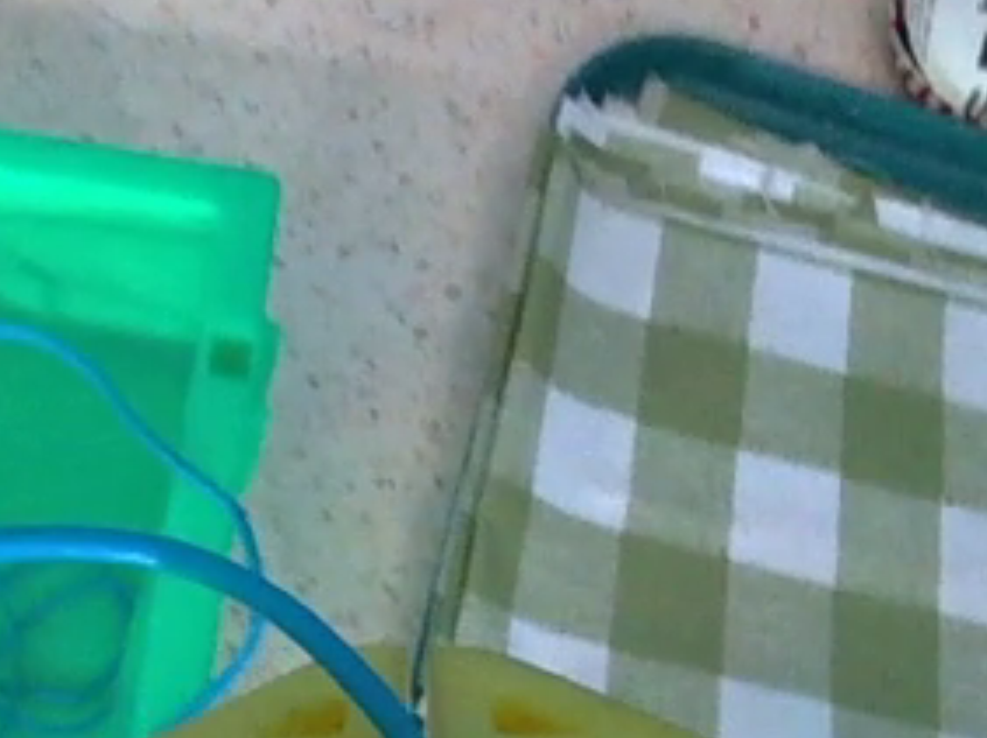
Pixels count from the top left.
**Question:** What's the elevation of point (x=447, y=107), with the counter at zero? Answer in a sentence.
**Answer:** It's 0.0 centimetres up.

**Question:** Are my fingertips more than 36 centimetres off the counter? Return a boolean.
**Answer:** False

